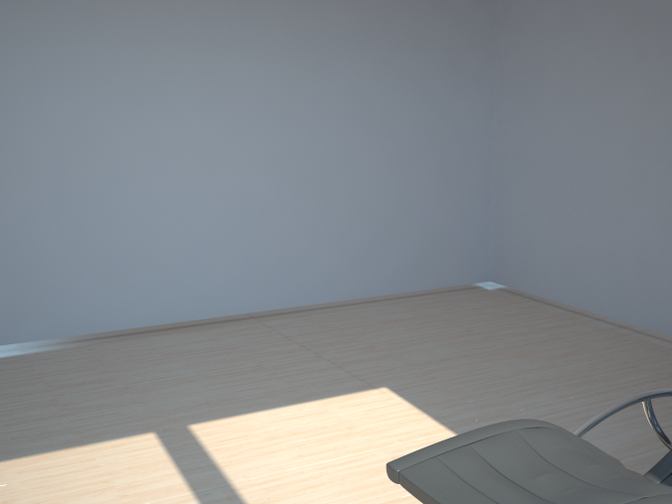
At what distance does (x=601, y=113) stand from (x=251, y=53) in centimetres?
264

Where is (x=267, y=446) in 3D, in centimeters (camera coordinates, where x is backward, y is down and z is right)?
(-437, 97, -34)

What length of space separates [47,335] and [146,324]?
0.68 meters

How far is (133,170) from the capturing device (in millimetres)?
6257

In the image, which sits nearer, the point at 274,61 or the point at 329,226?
the point at 274,61

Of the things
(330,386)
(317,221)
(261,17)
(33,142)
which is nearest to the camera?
(330,386)

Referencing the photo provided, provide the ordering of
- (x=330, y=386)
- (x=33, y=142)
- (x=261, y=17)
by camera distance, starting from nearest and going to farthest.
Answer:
(x=330, y=386), (x=33, y=142), (x=261, y=17)

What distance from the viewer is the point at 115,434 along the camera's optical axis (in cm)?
457

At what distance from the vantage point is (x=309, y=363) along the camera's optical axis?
18.7 feet

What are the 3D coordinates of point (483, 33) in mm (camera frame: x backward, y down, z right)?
(-7441, -1856, 1251)

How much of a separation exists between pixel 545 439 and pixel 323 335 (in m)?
3.78

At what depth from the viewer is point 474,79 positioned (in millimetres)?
7473

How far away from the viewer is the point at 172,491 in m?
3.90

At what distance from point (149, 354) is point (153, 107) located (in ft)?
5.63

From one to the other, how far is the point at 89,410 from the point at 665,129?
13.6ft

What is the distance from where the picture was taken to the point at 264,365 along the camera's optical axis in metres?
5.67

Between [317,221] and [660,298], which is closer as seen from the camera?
[660,298]

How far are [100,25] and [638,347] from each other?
13.9 feet

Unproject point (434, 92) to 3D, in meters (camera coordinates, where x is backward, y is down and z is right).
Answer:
(-7.31, -1.32, 0.82)

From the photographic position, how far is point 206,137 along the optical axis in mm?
6463

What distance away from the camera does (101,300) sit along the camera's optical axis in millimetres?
6293

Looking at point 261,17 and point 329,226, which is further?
point 329,226

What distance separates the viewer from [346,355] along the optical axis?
19.2ft
